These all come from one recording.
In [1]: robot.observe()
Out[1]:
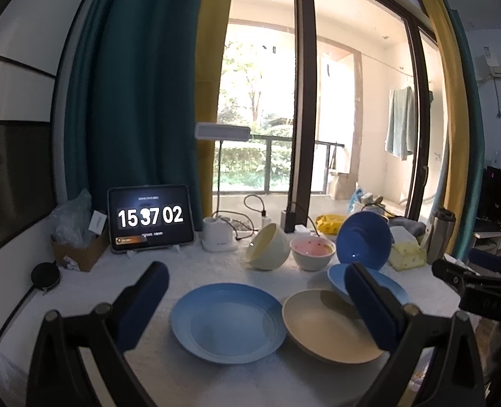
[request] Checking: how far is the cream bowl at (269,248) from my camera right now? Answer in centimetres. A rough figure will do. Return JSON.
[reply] {"answer_cm": 45}
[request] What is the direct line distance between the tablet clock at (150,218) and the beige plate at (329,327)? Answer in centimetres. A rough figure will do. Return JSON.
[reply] {"answer_cm": 52}
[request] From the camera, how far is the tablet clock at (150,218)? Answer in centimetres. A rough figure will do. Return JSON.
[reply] {"answer_cm": 55}
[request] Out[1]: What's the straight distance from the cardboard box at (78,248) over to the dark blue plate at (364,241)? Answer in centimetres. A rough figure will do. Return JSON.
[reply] {"answer_cm": 75}
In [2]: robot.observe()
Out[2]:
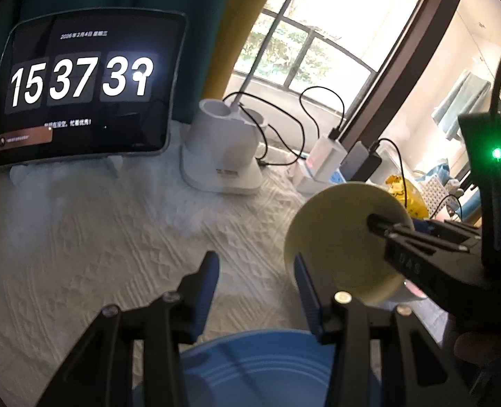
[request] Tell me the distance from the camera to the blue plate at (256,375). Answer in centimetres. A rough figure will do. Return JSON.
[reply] {"answer_cm": 11}
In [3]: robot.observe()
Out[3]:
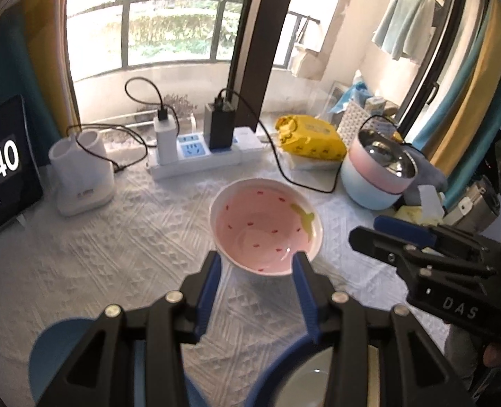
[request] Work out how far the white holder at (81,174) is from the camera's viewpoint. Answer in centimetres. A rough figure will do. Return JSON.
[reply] {"answer_cm": 23}
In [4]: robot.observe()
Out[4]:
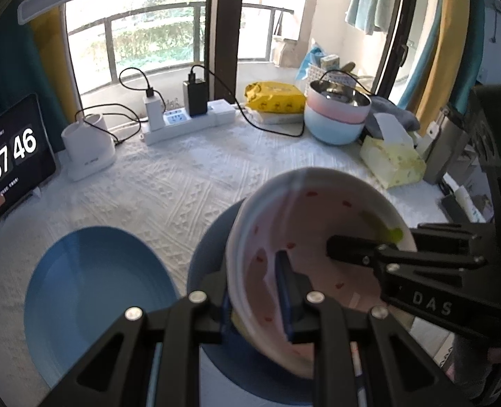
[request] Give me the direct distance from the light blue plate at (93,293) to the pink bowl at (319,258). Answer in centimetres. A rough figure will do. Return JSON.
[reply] {"answer_cm": 23}
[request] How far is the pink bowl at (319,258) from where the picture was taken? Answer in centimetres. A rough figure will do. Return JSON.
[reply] {"answer_cm": 15}
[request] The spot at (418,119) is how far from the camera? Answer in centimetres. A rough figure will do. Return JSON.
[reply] {"answer_cm": 72}
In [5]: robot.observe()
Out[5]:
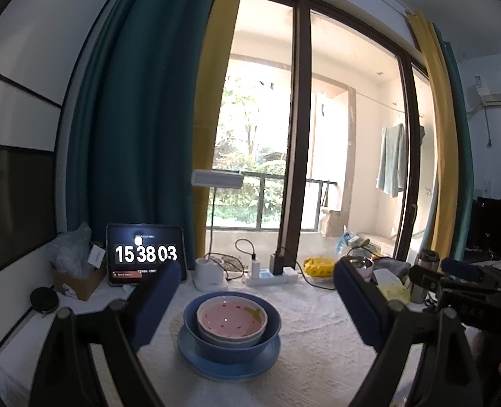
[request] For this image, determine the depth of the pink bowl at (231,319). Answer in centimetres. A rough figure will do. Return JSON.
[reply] {"answer_cm": 37}
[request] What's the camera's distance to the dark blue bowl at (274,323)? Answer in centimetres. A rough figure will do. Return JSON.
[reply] {"answer_cm": 33}
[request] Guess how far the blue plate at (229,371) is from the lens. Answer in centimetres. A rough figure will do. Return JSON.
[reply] {"answer_cm": 26}
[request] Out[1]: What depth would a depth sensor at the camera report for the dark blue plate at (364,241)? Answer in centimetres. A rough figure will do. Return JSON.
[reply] {"answer_cm": 54}
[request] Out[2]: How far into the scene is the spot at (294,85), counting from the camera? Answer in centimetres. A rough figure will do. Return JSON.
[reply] {"answer_cm": 171}
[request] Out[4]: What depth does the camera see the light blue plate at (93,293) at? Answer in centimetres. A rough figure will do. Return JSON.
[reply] {"answer_cm": 17}
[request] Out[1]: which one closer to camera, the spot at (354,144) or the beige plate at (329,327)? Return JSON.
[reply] {"answer": "beige plate at (329,327)"}
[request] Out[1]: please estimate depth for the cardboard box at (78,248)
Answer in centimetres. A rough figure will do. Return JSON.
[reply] {"answer_cm": 37}
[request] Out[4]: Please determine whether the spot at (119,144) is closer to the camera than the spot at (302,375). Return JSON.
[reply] {"answer": false}
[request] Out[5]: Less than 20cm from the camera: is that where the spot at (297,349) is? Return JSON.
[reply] {"answer": false}
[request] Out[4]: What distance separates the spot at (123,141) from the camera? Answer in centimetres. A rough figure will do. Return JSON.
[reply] {"answer_cm": 35}
